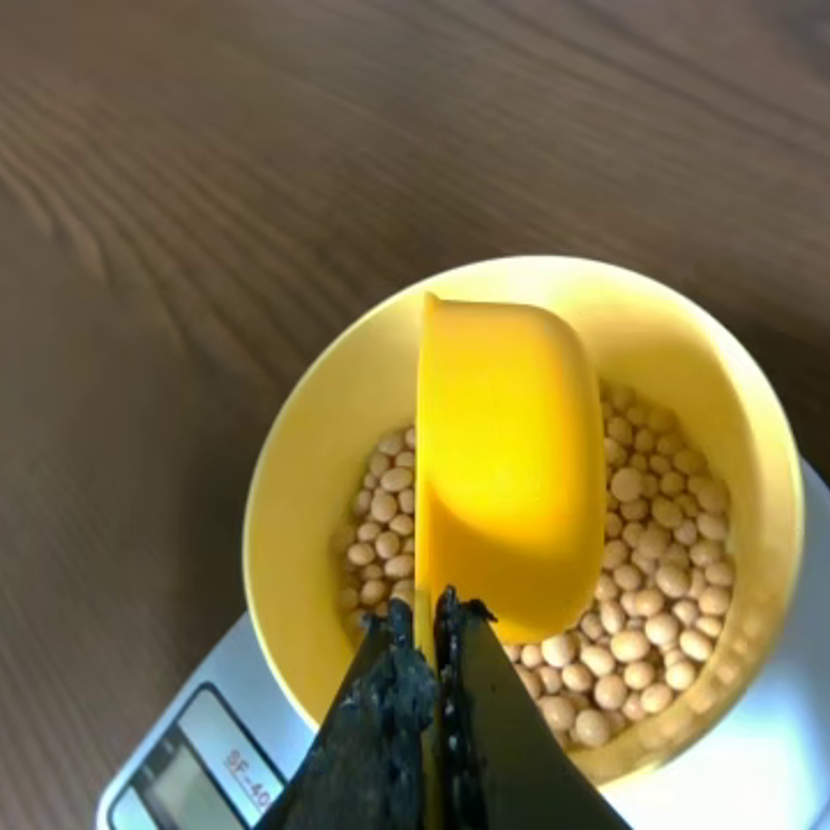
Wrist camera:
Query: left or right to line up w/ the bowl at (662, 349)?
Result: Confirmed: right.
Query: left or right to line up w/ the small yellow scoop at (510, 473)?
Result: Confirmed: right.
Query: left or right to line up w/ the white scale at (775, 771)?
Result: Confirmed: right.
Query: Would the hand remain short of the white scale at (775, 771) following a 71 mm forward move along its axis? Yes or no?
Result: No.
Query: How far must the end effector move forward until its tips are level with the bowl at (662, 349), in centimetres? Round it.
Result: Approximately 9 cm.
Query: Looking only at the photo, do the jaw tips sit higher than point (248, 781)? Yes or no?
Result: Yes.
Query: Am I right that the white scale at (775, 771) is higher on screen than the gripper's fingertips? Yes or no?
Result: No.
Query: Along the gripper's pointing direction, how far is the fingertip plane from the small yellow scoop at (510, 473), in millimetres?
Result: About 26 mm along the axis.
